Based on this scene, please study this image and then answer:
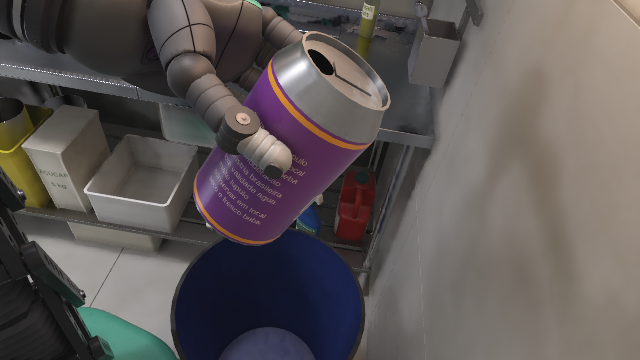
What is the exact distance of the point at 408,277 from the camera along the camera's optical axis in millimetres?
1104

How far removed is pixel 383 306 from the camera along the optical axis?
1.37 m

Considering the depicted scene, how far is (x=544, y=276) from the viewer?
1.560 feet

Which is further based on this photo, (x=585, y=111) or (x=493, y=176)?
(x=493, y=176)

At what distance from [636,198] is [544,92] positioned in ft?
0.77

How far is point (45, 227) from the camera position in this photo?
1.77m

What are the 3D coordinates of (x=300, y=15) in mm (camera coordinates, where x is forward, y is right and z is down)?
(1481, -72, -606)

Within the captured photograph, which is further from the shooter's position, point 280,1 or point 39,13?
point 280,1

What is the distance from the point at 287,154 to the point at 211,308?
1175 millimetres

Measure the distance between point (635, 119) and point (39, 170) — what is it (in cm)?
166.5

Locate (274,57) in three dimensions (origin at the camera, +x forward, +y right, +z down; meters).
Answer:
(0.194, -0.022, -0.059)

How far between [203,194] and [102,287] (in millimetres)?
1645

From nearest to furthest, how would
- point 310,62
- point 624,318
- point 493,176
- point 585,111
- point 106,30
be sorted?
point 310,62, point 106,30, point 624,318, point 585,111, point 493,176

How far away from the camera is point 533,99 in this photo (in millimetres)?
575

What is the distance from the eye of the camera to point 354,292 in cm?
108.4

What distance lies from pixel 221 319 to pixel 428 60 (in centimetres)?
102.0

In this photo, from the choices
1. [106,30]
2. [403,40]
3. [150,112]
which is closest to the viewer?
[106,30]

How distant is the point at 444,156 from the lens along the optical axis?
96.1 centimetres

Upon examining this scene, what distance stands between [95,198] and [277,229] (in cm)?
145.6

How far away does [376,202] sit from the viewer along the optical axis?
1.96 metres

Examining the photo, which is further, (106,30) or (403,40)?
(403,40)

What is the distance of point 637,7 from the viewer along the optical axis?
1.335ft

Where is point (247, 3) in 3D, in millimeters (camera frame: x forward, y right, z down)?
(227, -41, -100)
